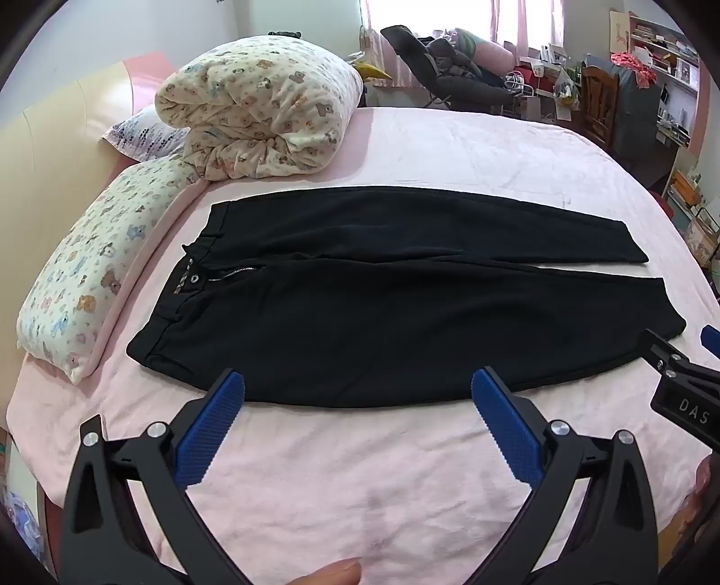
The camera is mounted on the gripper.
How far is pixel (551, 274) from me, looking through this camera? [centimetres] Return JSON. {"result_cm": 34.8}
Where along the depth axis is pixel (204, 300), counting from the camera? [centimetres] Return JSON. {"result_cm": 34.9}
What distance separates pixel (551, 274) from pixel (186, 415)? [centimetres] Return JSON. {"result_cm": 45.6}
